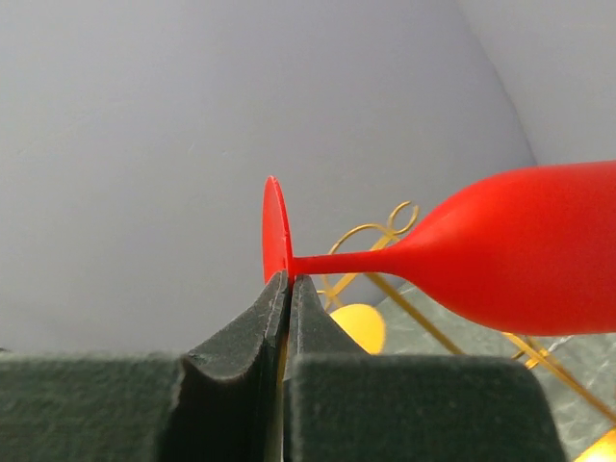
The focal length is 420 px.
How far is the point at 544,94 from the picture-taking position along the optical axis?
60.5 cm

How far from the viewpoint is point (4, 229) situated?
66.5 cm

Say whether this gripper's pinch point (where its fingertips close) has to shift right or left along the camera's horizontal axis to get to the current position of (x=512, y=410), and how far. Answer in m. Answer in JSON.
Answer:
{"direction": "right", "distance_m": 0.020}

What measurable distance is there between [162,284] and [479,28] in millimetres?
676

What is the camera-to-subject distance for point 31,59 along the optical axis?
1.870 ft

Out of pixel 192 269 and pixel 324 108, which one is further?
pixel 192 269

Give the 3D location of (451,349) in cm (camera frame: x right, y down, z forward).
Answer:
(22.5, 18.6, 65.2)

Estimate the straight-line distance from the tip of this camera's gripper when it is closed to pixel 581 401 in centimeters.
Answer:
51.5

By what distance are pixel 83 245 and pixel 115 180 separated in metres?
0.135

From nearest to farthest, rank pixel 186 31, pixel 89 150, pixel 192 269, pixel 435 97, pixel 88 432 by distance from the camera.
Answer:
1. pixel 88 432
2. pixel 186 31
3. pixel 89 150
4. pixel 435 97
5. pixel 192 269

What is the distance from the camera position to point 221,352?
7.8cm

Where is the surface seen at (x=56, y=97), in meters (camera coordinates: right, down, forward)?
(-0.362, -0.191, 0.595)

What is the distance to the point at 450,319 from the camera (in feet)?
2.269

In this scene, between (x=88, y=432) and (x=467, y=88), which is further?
(x=467, y=88)

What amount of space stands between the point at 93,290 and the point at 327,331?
758 mm

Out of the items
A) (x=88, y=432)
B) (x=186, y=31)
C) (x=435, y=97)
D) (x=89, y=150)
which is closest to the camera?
(x=88, y=432)

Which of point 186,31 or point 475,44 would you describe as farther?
point 475,44

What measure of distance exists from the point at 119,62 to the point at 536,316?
62.5 cm

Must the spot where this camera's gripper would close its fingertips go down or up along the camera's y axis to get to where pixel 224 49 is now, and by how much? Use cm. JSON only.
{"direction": "up", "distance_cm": 27.9}

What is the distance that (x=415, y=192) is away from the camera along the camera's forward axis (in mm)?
762

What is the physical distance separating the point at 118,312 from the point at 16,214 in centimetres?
23.7

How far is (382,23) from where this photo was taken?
2.037ft

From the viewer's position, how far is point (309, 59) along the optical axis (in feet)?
2.050

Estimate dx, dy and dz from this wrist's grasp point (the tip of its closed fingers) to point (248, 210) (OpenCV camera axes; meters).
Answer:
(-0.096, -0.054, 0.569)

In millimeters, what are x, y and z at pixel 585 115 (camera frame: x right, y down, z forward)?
(372, -155, 552)

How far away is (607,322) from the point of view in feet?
0.442

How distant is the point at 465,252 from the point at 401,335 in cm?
63.4
